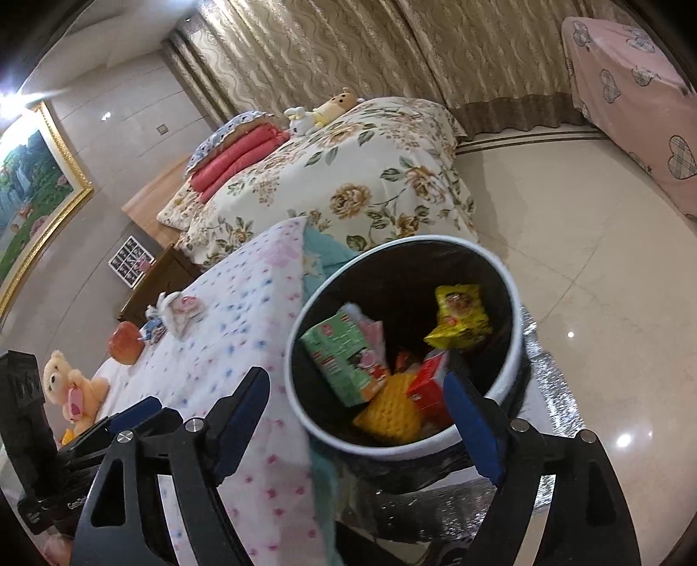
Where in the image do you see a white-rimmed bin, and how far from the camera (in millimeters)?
(514,295), 163 millimeters

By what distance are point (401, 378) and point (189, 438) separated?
0.210m

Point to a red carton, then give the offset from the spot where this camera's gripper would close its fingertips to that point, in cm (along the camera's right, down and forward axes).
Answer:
[429,383], offset (5.9, 3.1, 7.4)

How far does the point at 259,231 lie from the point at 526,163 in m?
1.336

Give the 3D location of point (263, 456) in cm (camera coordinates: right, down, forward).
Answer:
(-6.5, 11.3, 16.1)

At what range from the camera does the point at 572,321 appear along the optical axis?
0.522 metres

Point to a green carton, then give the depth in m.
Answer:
(343,361), 0.239 m

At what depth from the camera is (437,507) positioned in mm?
279

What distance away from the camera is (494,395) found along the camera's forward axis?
13.2 centimetres

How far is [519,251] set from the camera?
29.18 inches

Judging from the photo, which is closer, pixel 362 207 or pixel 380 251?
pixel 380 251

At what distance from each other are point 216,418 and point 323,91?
211.4 cm

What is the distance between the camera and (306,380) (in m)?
0.231

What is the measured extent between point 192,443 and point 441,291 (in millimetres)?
229

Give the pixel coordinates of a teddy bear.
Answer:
(71, 387)

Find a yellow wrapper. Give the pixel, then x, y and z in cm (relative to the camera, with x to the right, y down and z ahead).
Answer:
(461,316), at (9.9, 1.6, 23.4)

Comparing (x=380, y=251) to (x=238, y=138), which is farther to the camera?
(x=238, y=138)

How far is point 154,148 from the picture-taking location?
4.595 ft

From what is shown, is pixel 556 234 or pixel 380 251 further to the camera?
pixel 556 234

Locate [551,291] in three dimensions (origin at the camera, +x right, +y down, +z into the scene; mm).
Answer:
(552, -21, 604)

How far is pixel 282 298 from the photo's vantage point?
0.294 meters

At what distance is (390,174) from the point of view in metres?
0.735
